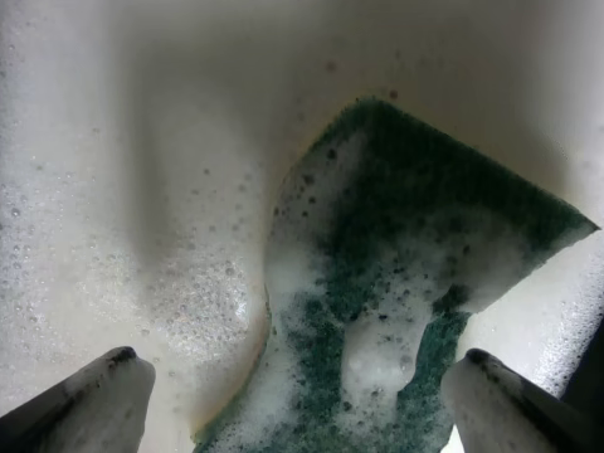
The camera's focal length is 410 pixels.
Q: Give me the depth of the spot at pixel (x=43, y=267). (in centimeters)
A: 11.6 cm
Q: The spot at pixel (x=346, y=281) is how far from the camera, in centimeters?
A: 10.1 cm
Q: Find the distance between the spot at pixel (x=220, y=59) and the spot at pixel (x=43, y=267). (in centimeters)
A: 7.7 cm
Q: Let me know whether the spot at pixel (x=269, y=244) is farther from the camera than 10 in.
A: Nope
